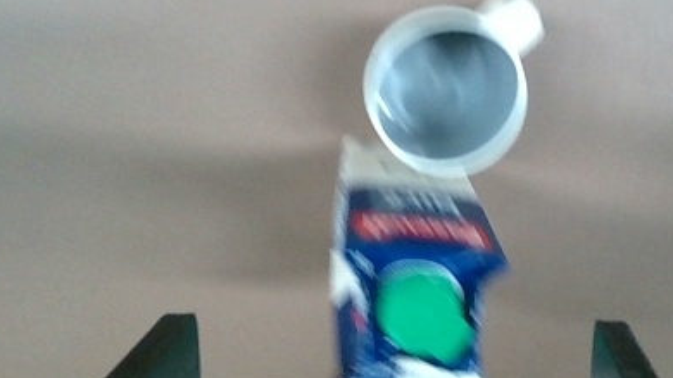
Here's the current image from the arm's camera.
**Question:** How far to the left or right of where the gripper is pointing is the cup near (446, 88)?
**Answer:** 1.5 cm to the right

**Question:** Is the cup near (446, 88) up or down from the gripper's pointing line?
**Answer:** up

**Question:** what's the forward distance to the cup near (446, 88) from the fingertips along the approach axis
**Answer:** about 27.5 cm

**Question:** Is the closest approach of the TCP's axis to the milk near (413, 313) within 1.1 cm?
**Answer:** no

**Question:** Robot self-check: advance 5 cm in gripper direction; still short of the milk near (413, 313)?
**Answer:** yes

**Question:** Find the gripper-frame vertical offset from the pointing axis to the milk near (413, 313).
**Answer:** 2.7 cm down

